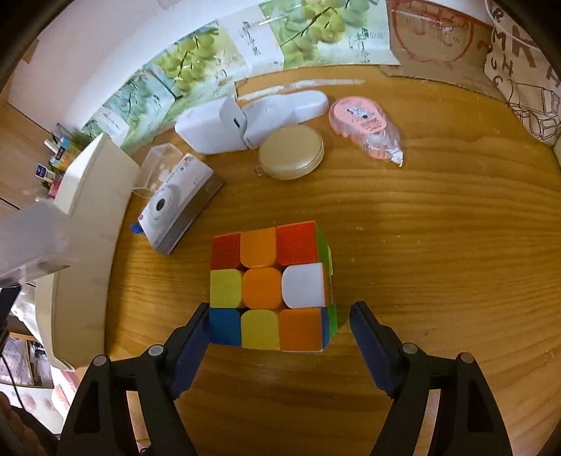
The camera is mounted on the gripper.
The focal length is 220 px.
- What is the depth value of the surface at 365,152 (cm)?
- Maybe 15.1 cm.
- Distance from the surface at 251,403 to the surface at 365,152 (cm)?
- Straight line: 21.2 cm.
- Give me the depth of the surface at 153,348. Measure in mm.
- About 68 mm.
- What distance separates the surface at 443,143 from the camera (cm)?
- Looks like 13.3 cm.
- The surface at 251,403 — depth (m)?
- Depth: 0.130 m.
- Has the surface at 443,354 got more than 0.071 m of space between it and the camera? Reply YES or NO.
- YES.
